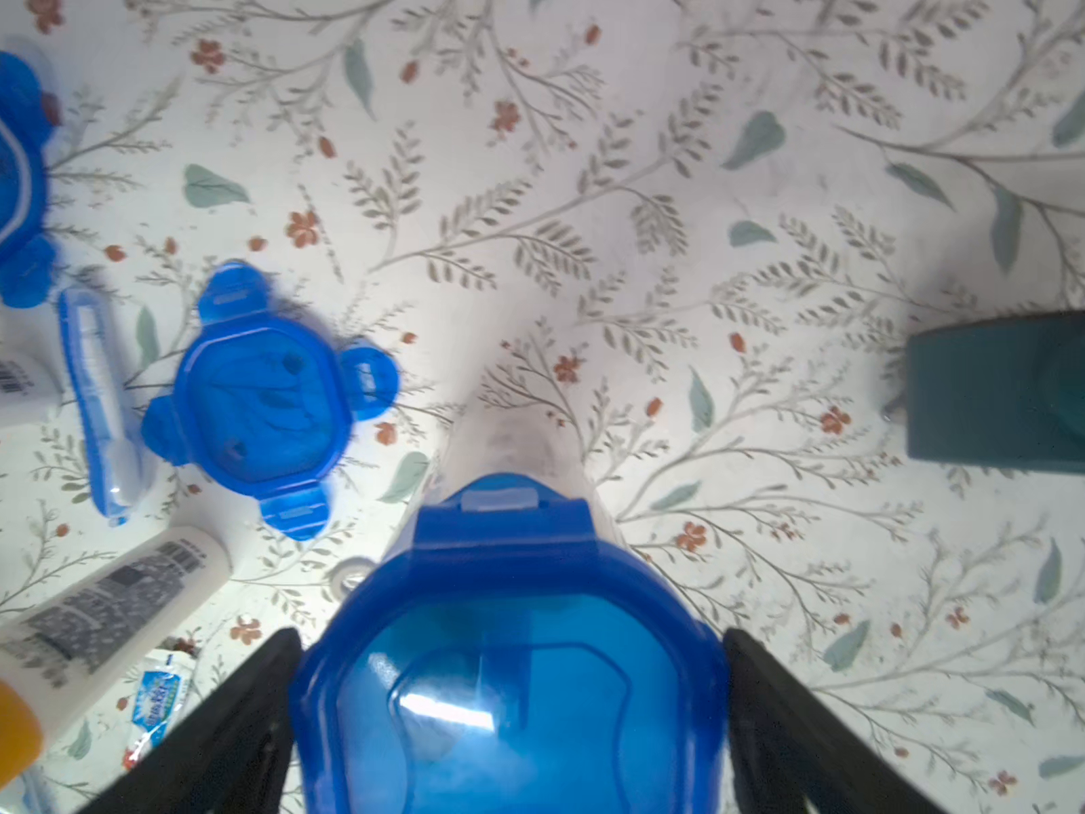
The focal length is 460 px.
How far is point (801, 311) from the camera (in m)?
0.23
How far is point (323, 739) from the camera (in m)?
0.08
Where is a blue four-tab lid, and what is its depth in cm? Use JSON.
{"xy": [261, 411], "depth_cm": 23.1}
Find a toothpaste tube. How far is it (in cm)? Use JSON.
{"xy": [166, 665], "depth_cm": 24.9}
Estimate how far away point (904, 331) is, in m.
0.23
